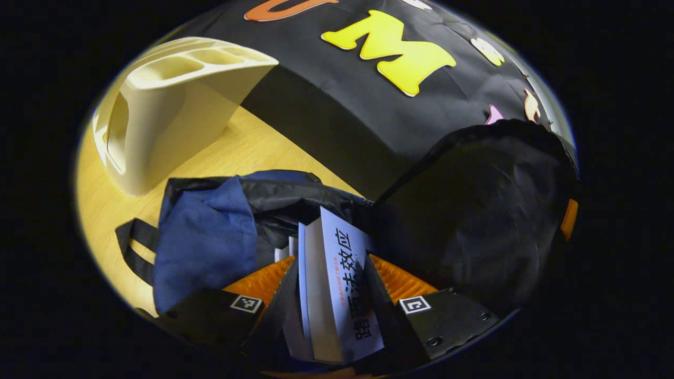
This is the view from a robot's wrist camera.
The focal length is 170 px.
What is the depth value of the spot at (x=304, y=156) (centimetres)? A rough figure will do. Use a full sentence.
In camera coordinates, the spot at (x=304, y=156) has a depth of 45 cm.

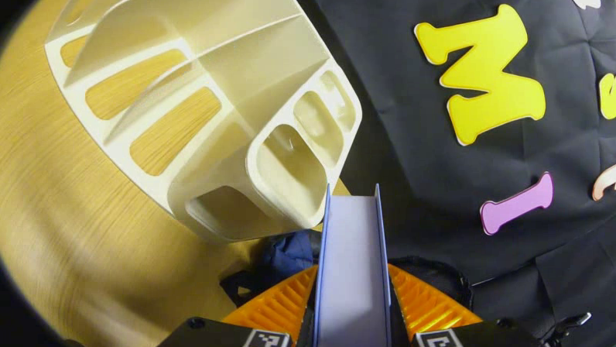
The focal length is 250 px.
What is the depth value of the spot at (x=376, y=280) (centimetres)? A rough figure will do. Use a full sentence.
In camera coordinates, the spot at (x=376, y=280) has a depth of 11 cm.

